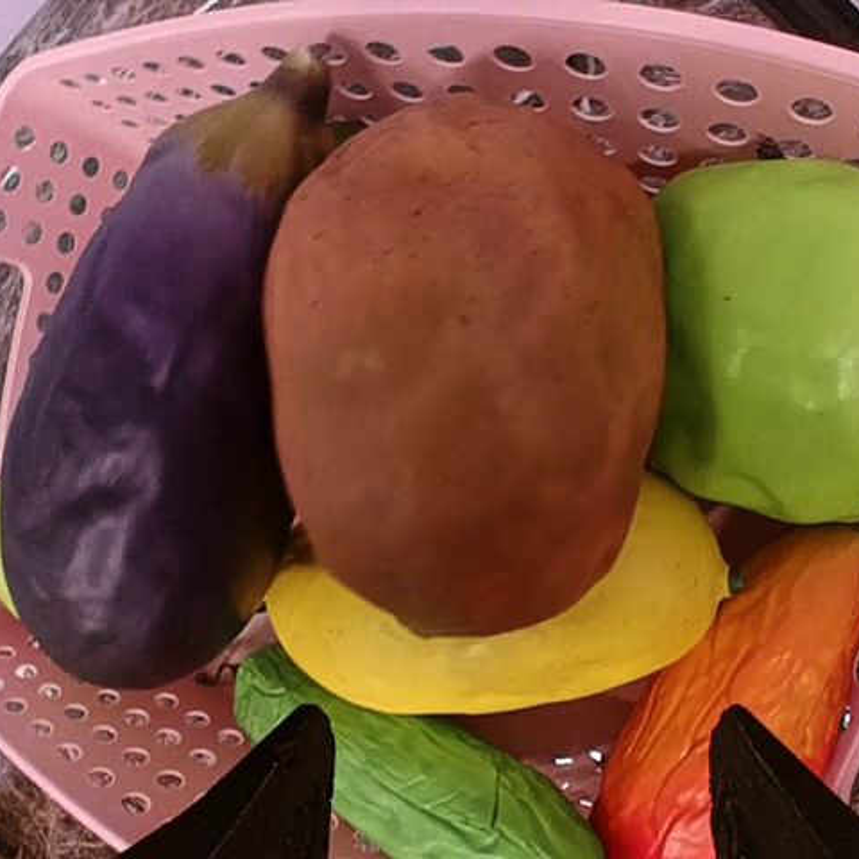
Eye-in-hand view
The green apple, left or right of the fingertips, and how much?
1.9 in to the right
The purple eggplant, left or right of the fingertips, and how much?
2.5 in to the left
Along the approach vector, what's the offset from the TCP to the purple eggplant?
0.8 in
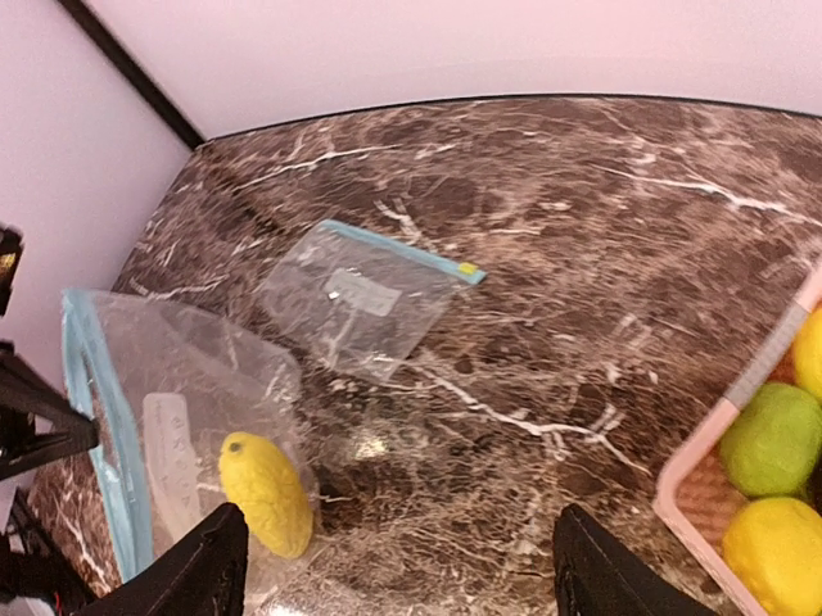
The yellow fruit near (266, 493), left or right of the fingertips, and how much?
3.3 in to the left
Along the approach vector, what's the offset from the TCP to the yellow fruit near (266, 493)?
4.5 in
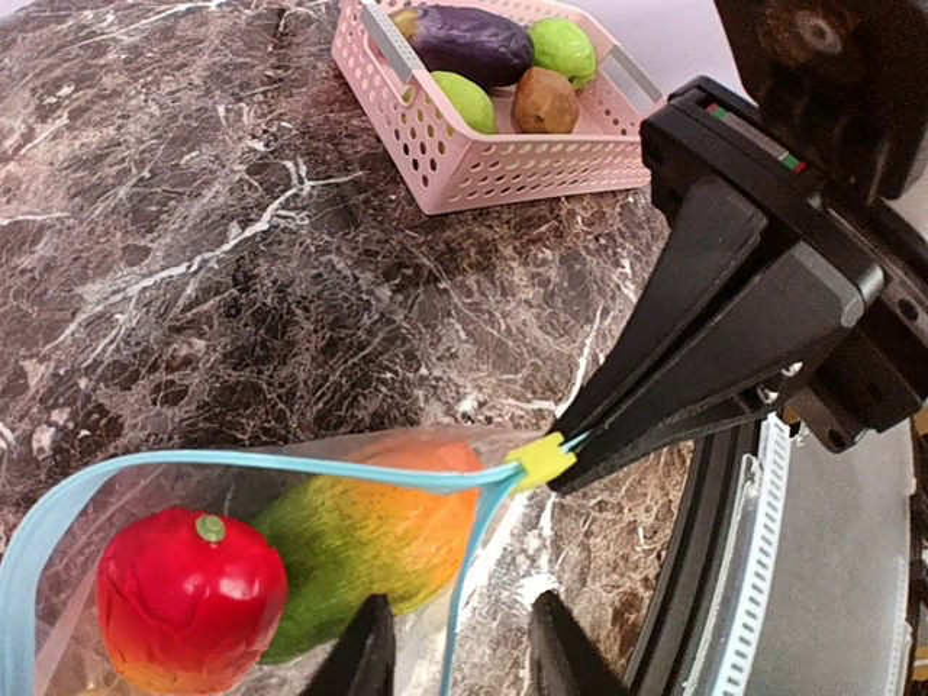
The purple eggplant, left or right of the fingertips, and how much?
0.5 in to the right
Along the approach vector, what's the offset from the TCP to the purple eggplant?
14.3 in
